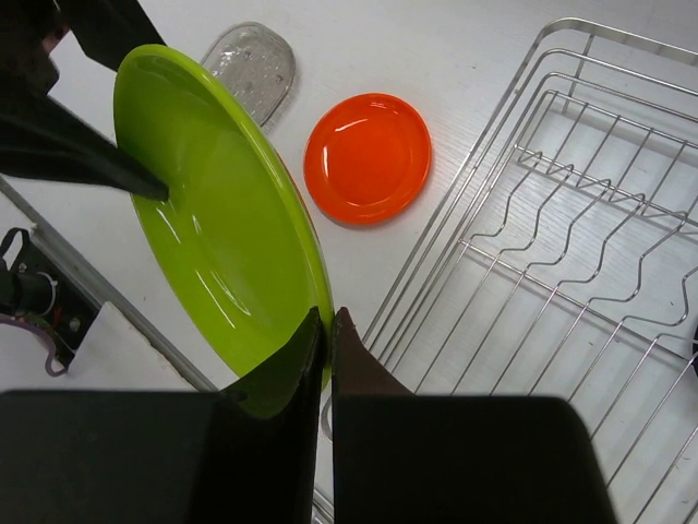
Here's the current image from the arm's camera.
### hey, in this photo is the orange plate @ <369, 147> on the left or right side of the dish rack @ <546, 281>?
left

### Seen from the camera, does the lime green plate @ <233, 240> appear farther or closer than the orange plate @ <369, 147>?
closer

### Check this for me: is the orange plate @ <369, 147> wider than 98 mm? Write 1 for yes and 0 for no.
1

